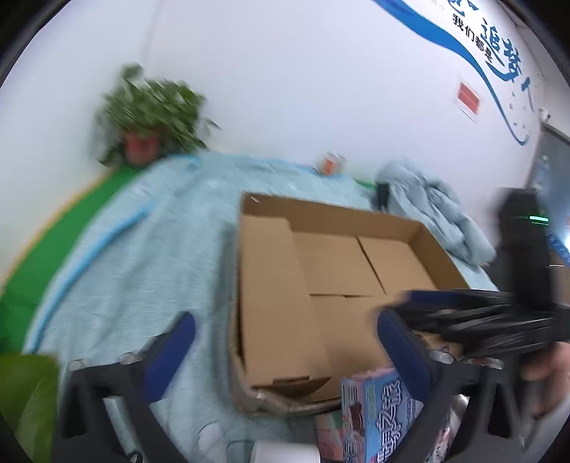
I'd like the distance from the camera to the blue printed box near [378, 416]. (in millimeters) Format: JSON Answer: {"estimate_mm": 119}
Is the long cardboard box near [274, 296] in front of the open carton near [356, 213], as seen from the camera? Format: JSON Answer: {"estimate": true}
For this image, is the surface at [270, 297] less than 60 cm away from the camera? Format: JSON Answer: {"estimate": true}
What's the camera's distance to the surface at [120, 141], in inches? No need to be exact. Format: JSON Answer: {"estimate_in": 23}
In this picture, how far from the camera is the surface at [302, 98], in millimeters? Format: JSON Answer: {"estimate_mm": 744}
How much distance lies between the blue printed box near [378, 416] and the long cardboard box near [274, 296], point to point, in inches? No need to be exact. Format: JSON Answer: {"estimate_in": 7}
